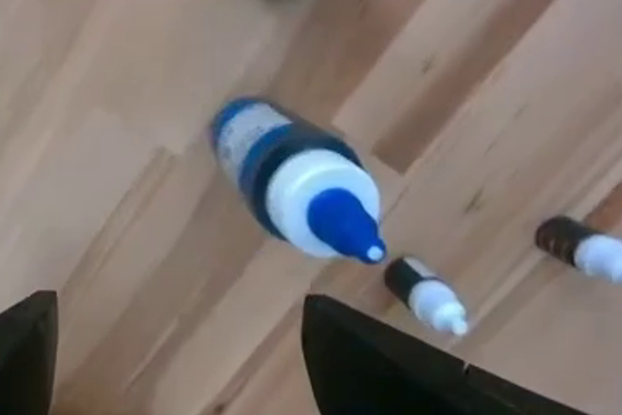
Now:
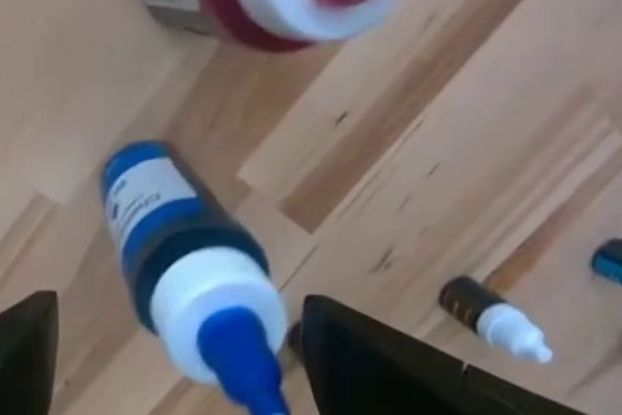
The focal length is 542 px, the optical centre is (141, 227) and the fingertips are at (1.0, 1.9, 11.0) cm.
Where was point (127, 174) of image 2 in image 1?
[234, 120]
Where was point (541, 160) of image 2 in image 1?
out of view
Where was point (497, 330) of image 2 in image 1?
[594, 259]
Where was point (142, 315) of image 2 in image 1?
[264, 223]
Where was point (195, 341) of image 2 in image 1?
[305, 218]
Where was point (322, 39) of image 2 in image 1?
out of view
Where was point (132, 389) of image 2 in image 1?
[243, 322]
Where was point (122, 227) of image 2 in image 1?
[235, 162]
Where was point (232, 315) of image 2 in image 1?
[334, 194]
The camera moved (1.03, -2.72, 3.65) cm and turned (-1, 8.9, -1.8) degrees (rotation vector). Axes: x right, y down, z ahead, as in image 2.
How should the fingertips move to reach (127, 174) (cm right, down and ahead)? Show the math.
Same point in image 1: (234, 120)
Lens distortion: small
Corrected for the turn = (234, 120) rotated by (1, -8.9, 1.8) degrees = (153, 113)
Disparity in y = 113 − 174 = -61 px
Pixels from centre = 113 − 227 = -114 px
Depth = (focal length × move down − pixels from centre × move ahead) / disparity = (542 × (-2.72) − (-114) × 3.65) / (-61) = (-1474.24 − (-416.1)) / (-61) = -1058.14 / (-61) = 17.3 cm
Right of the camera = (x − centre x) × depth / focal length = (127 − 141) × 17.3 / 542 = -0.4 cm
Down from the camera = (y − centre y) × depth / focal length = (174 − 227) × 17.3 / 542 = -1.7 cm
From the fingertips = (right, down, depth) − fingertips = (-0.4, -1.7, 17.3) − (1.0, 1.9, 11.0) = (-1.4, -3.6, 6.3) cm
If I closed now, would that point be between the fingertips? no
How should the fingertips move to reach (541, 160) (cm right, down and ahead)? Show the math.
Same point in image 1: out of view, so can't triangulate
Estimated depth ≈ 22.8 cm
Right of the camera ≈ 17.1 cm
Down from the camera ≈ -2.9 cm
From the fingertips = (right, down, depth) − fingertips = (17.1, -2.9, 22.8) − (1.0, 1.9, 11.0) = (16.1, -4.8, 11.8) cm
If I closed now, would that point be between the fingertips? no
